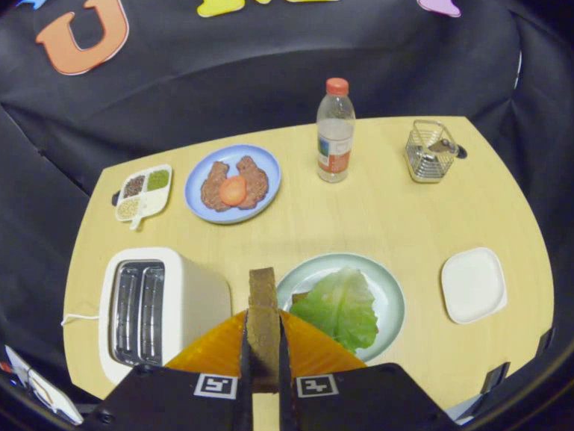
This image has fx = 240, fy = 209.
Q1. Compared with the blue plate near (232, 184), is point (210, 150) closer to the camera?
A: No B: Yes
A1. A

Q2. Compare point (298, 214) with the pale green plate near (391, 285): which one is closer to the camera?
A: point (298, 214) B: the pale green plate near (391, 285)
A2. B

Q3. depth of the wooden table near (402, 218) relative to the white toaster near (156, 311), how much more
A: 0.441 meters B: 0.203 meters C: 0.962 meters
A3. B

Q4. Quick one: depth of the white seed dish near (144, 192)?
A: 0.495 meters B: 0.317 meters C: 1.209 meters D: 0.774 meters
A4. A

